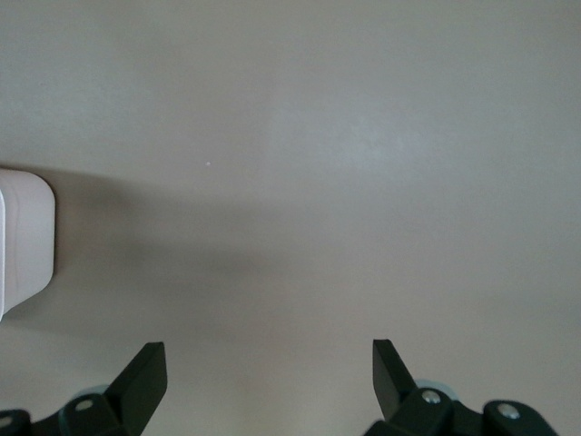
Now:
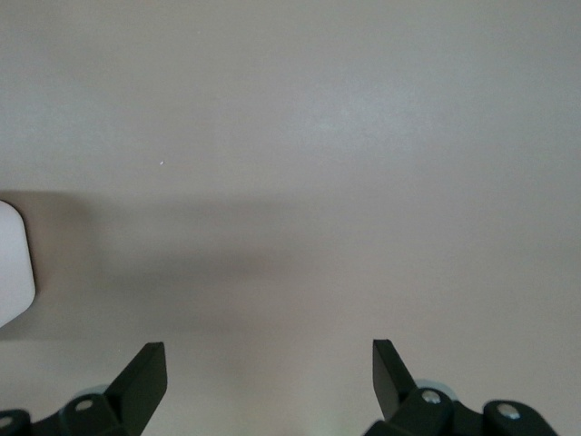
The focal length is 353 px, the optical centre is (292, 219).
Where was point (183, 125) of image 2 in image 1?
[237, 130]
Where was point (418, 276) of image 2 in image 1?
[444, 315]
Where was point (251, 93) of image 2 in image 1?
[310, 109]
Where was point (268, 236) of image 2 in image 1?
[302, 253]
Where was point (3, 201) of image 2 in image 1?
[39, 176]
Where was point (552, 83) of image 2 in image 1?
out of view
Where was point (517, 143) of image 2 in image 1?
[561, 200]
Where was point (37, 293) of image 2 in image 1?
[54, 277]
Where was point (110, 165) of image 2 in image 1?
[154, 157]
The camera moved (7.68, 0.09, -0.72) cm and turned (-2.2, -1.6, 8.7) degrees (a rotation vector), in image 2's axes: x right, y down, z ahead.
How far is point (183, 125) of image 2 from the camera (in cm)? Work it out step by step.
Match in image 1: (237, 130)
Lens distortion: small
Corrected for the turn = (237, 130) rotated by (2.2, 1.6, -8.7) degrees = (233, 125)
Shift in x = 233 - 183 = 50 px
Pixels from centre = 233 - 292 = -59 px
Depth = (focal length * move right - pixels from centre * move ahead) / shift = (353 * 7.68 - (-59) * (-0.72)) / 50 = (2711.04 - 42.48) / 50 = 2668.56 / 50 = 53.4 cm
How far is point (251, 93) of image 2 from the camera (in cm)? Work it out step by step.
Match in image 1: (310, 109)
Lens distortion: small
Corrected for the turn = (310, 109) rotated by (2.2, 1.6, -8.7) degrees = (302, 92)
Shift in x = 302 - 251 = 51 px
Pixels from centre = 302 - 292 = 10 px
Depth = (focal length * move right - pixels from centre * move ahead) / shift = (353 * 7.68 - 10 * (-0.72)) / 51 = (2711.04 - (-7.2)) / 51 = 2718.24 / 51 = 53.3 cm
